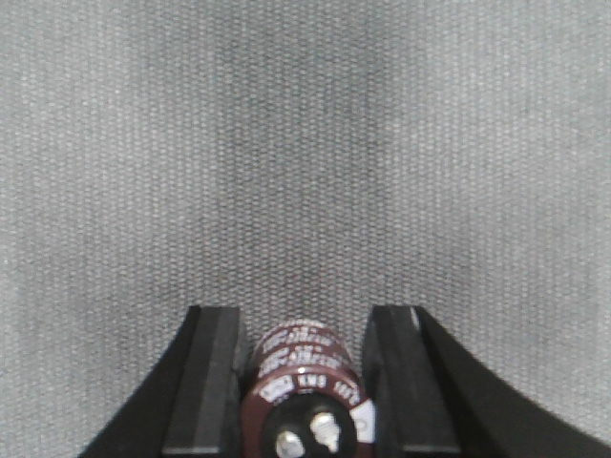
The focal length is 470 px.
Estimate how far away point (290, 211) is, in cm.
14.2
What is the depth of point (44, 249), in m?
0.143
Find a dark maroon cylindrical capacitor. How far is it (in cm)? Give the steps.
Position in the image: (306, 405)
Endpoints: (249, 388), (363, 388)
Apparent size = 363 - 249 = 114 px
Real size ≈ 2.2 cm
Distance from the camera = focal length · real size / apparent size = 470 · 2.2 / 114 = 9.1 cm
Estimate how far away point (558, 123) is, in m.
0.139
